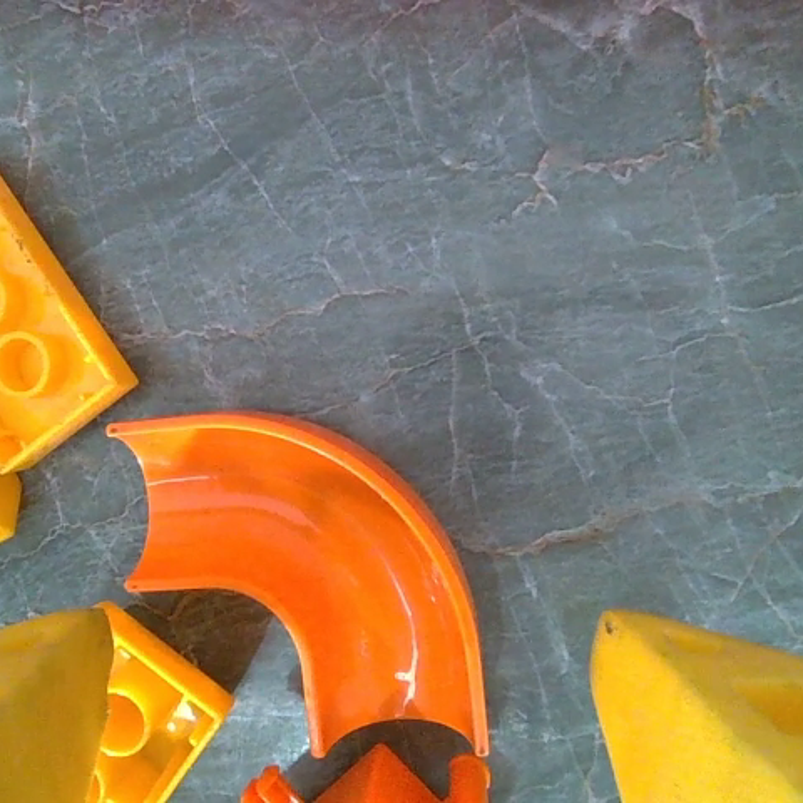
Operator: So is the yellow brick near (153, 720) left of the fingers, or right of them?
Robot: Left
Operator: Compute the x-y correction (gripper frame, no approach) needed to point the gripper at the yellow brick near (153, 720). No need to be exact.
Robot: Left: 4 centimeters, down: 3 centimeters
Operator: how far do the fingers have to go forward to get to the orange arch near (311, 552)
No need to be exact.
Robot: 3 centimeters
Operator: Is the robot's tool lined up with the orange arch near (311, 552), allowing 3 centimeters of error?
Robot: Yep
